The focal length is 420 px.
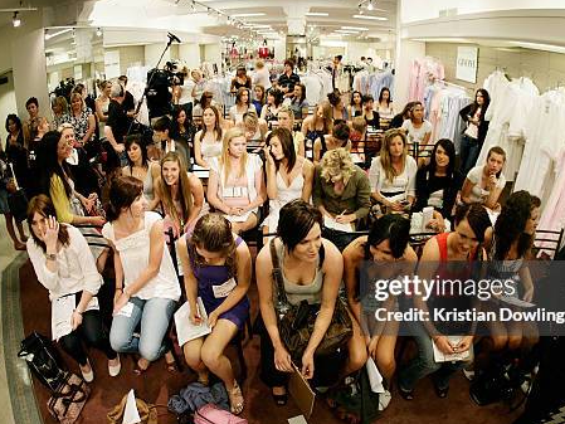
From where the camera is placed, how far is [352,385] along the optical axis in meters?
2.78

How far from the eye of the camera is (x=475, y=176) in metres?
4.11

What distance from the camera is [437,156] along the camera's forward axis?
4.28 m

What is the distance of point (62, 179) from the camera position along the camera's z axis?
4022mm

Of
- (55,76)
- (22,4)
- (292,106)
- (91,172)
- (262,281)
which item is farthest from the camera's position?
(292,106)

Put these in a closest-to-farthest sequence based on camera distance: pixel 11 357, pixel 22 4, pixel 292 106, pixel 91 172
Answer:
1. pixel 11 357
2. pixel 91 172
3. pixel 22 4
4. pixel 292 106

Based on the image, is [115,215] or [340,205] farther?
[340,205]

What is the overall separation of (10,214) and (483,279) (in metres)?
4.84

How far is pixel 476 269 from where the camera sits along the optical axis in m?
2.72

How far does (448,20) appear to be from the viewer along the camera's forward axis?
256 inches

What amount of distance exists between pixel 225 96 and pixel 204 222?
31.8 ft

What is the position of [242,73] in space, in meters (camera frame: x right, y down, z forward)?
(-0.99, -3.42, 10.53)

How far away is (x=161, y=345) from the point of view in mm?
2888

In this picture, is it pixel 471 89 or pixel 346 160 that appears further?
pixel 471 89

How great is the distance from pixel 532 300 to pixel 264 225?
2.12 meters

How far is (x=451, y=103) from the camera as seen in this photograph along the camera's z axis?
23.9 feet

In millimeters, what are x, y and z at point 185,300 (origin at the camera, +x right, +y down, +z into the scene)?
(-727, 662, 3205)

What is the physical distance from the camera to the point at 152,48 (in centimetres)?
1507

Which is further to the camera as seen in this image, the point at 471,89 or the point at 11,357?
the point at 471,89

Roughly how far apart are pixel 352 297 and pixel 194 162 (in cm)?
345

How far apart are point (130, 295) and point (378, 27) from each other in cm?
1643

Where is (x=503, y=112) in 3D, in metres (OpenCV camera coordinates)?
(2.86, -1.28, 5.42)

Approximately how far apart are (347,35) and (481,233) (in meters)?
24.4
